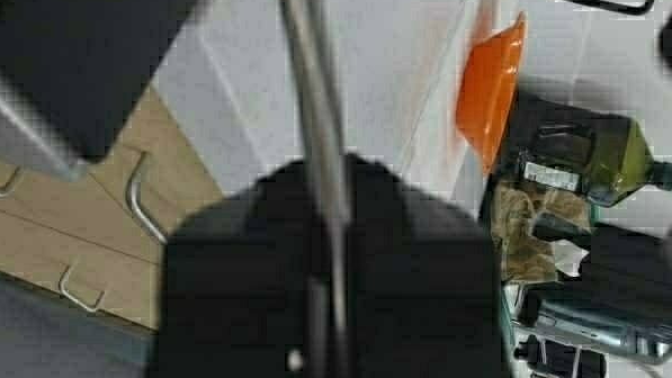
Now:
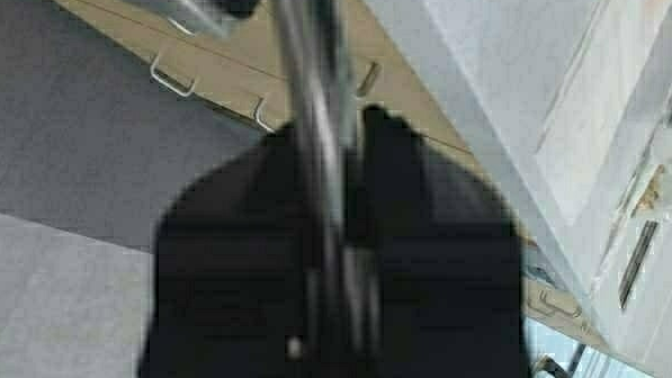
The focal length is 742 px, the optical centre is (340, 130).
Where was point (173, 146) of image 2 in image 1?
out of view
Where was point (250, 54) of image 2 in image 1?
[62, 218]
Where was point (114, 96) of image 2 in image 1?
out of view
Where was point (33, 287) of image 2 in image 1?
out of view
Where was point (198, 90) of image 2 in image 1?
out of view
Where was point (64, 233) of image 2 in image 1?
out of view
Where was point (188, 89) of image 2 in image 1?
out of view
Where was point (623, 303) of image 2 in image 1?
out of view
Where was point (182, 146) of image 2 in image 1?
out of view
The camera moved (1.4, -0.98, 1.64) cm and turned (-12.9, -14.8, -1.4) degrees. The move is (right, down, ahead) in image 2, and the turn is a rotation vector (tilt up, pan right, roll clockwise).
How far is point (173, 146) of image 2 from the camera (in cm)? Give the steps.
Same point in image 1: out of view, so can't triangulate
Depth by eye ≈ 142.2 cm
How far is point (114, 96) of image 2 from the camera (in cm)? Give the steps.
Same point in image 1: out of view, so can't triangulate
Depth by eye ≈ 125.5 cm
